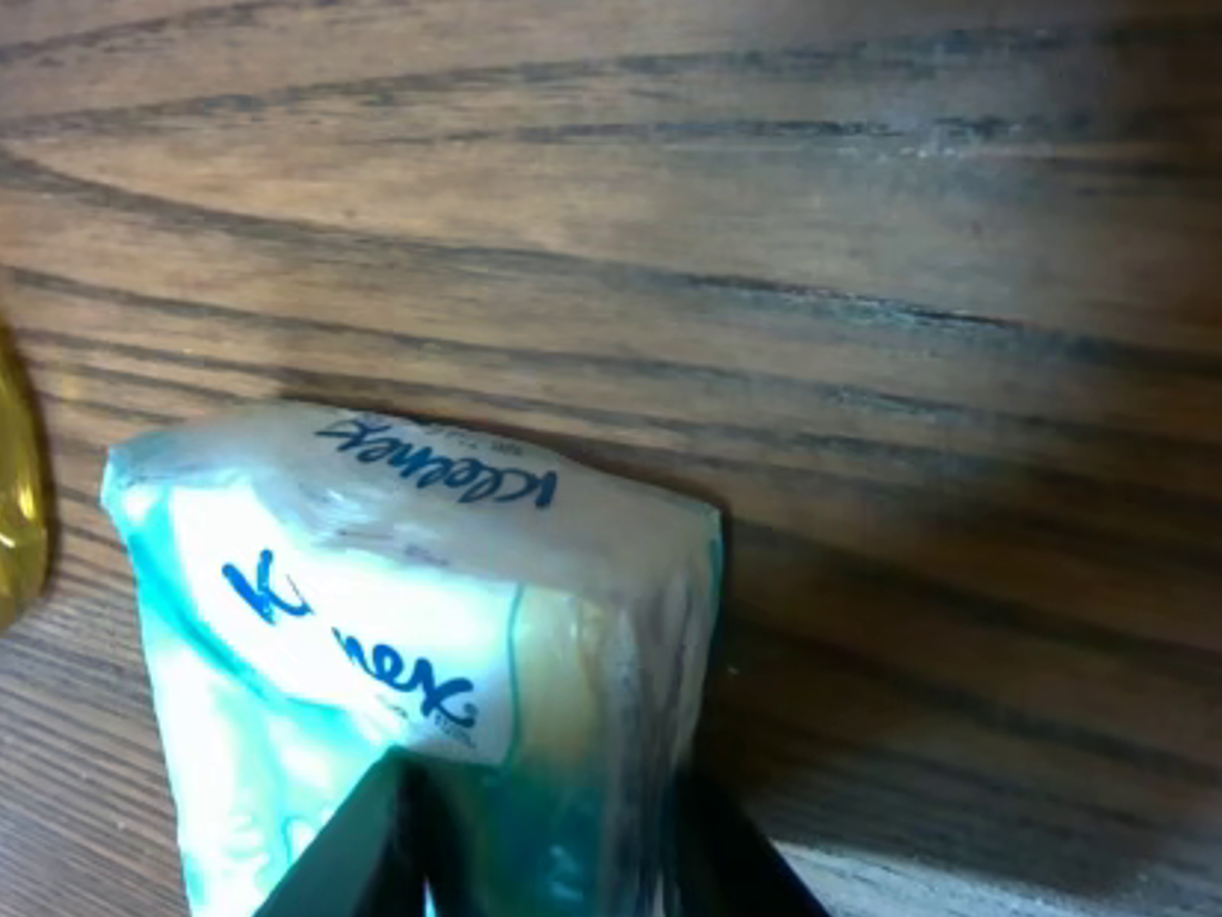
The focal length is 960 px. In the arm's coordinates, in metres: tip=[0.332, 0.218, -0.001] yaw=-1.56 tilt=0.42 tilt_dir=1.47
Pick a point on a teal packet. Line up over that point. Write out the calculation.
Teal packet: pixel (427, 596)
Where the gripper would land: (572, 814)
Error right in the image ≈ -0.009 m
Error up in the image ≈ 0.028 m
Image right, in the arm's axes = (cos(yaw), sin(yaw)) = (cos(-1.56), sin(-1.56)) = (0.011, -1.000)
Image up, in the arm's axes = (-sin(yaw), cos(yaw)) = (1.000, 0.011)
Move = error right × image right + error up × image up = -0.009 × (0.011, -1.000) + 0.028 × (1.000, 0.011) = (0.028, 0.009) m
New position = tip + move = (0.332, 0.218) + (0.028, 0.009) = (0.360, 0.227) m
Length of the move = √(0.028² + 0.009²) = 0.029 m
Lined up before moving (within 0.02 m)? 0.029 ≥ 0.02, so no
